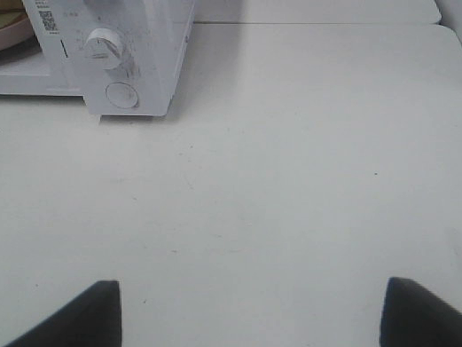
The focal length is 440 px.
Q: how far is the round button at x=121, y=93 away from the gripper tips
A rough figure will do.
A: ~43 cm
